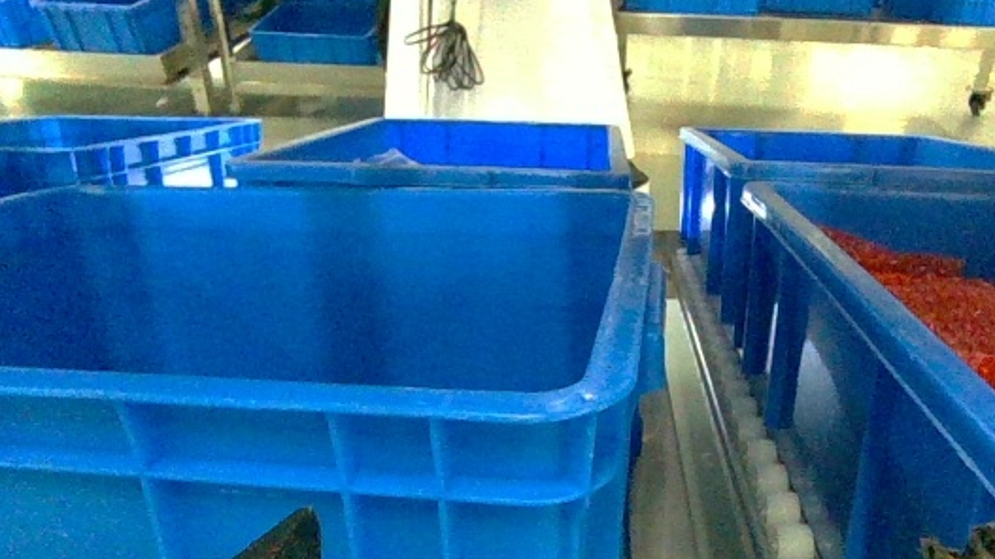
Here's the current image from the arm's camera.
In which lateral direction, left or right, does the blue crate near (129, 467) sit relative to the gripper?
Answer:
left
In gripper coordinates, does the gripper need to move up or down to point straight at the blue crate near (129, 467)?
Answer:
down
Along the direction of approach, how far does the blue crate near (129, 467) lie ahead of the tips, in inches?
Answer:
3.6
